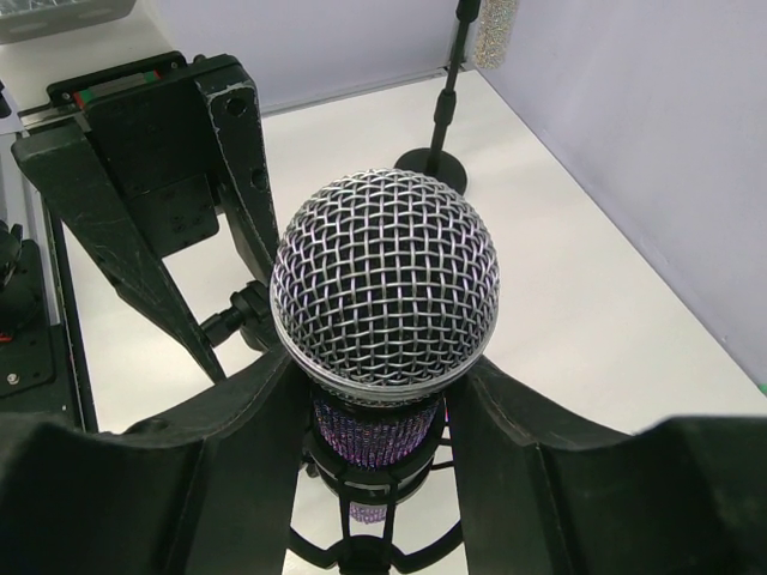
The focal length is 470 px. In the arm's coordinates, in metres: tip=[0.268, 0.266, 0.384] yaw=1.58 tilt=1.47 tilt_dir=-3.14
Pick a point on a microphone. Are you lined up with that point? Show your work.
Microphone: pixel (387, 278)
Spot straight below the gripper: (376, 343)
Gap right in the image ≈ -0.002 m
Gap up in the image ≈ -0.014 m (measured parallel to the ground, though from here the point appears above the landing spot)
Image right, in the arm's axes = (cos(yaw), sin(yaw)) = (cos(1.58), sin(1.58)) = (-0.009, 1.000)
Image up, in the arm's axes = (-sin(yaw), cos(yaw)) = (-1.000, -0.009)
Move = gap right × image right + gap up × image up = -0.002 × (-0.009, 1.000) + (-0.014) × (-1.000, -0.009) = (0.014, -0.002) m
New position = tip + move = (0.268, 0.266) + (0.014, -0.002) = (0.282, 0.264) m
Length of the move = √(0.014² + (-0.002)²) = 0.014 m
Lined up (within 0.02 m)? 0.014 < 0.02, so yes
